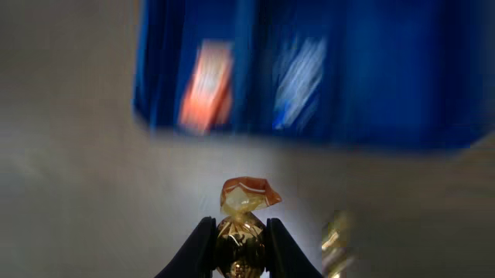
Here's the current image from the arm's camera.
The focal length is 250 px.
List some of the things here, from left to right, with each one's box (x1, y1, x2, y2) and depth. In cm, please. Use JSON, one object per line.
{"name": "orange snack package", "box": [179, 41, 233, 134], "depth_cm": 25.7}
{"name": "orange snack package", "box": [220, 177, 282, 216], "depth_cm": 8.9}

